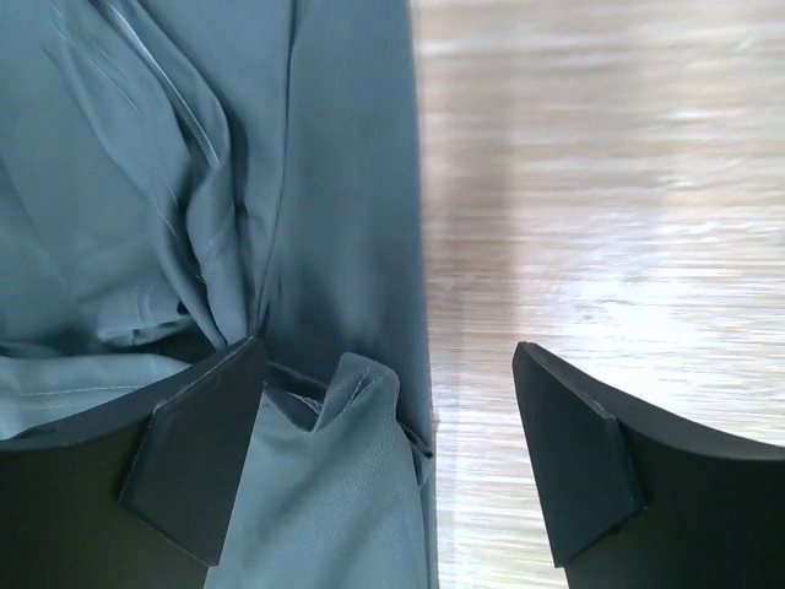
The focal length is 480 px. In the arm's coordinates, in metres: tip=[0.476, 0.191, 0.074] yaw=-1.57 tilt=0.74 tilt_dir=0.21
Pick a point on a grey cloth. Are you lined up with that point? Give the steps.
Grey cloth: at (211, 174)
Where the gripper would land if it went straight down: (409, 320)
Error right in the image ≈ -0.076 m
Error up in the image ≈ 0.057 m
Image right, in the arm's axes = (cos(yaw), sin(yaw)) = (cos(-1.57), sin(-1.57)) = (0.001, -1.000)
Image up, in the arm's axes = (-sin(yaw), cos(yaw)) = (1.000, 0.001)
Move = error right × image right + error up × image up = -0.076 × (0.001, -1.000) + 0.057 × (1.000, 0.001) = (0.057, 0.076) m
Goal = tip + move = (0.476, 0.191) + (0.057, 0.076) = (0.533, 0.267) m
Length of the move = √(0.057² + 0.076²) = 0.095 m
Lined up (within 0.02 m)? 0.095 ≥ 0.02, so no
